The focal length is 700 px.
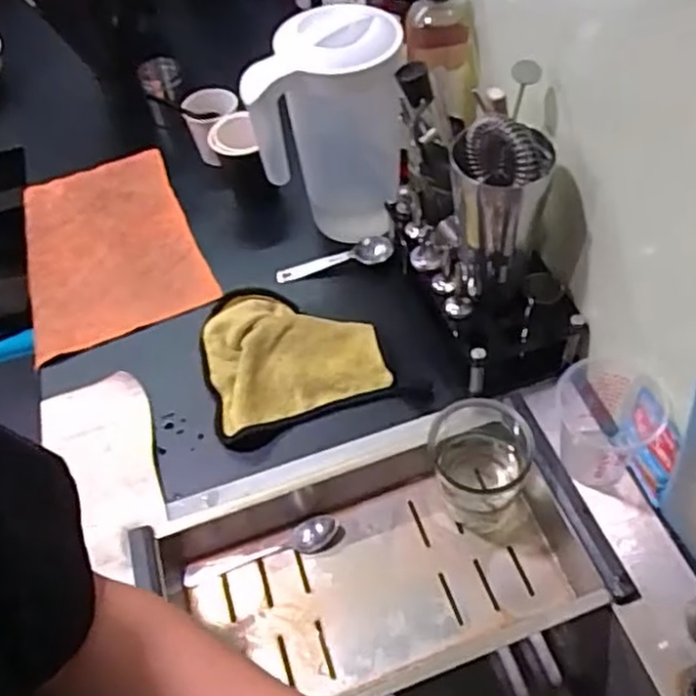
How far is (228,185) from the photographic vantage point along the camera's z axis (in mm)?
890

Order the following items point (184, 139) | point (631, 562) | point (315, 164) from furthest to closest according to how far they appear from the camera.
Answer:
point (184, 139) → point (315, 164) → point (631, 562)

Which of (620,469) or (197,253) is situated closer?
(620,469)

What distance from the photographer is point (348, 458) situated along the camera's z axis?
26.19 inches

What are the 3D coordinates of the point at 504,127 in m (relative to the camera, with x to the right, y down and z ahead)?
(0.127, -0.180, 0.562)

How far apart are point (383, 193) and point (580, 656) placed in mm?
535

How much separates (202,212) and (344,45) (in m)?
0.347

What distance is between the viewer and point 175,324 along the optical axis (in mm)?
779

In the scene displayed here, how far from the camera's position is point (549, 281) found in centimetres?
65.9

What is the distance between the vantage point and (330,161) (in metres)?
0.752

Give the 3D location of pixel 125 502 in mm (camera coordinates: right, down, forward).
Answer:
(-203, 141, 664)

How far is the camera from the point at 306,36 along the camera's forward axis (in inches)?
25.98

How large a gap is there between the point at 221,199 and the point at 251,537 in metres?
0.433

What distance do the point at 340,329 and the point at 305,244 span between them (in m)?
0.159

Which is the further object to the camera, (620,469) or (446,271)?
(446,271)

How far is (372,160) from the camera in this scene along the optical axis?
735 millimetres

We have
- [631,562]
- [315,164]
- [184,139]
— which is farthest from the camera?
[184,139]

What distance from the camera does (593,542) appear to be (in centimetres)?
59.4

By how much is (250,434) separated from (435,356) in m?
0.231

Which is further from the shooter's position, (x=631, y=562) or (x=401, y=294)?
(x=401, y=294)

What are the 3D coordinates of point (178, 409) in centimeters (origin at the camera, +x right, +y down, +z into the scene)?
(-16.9, 6.1, 71.6)

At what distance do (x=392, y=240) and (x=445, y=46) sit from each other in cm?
21.5

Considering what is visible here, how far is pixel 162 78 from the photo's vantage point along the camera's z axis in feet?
3.066
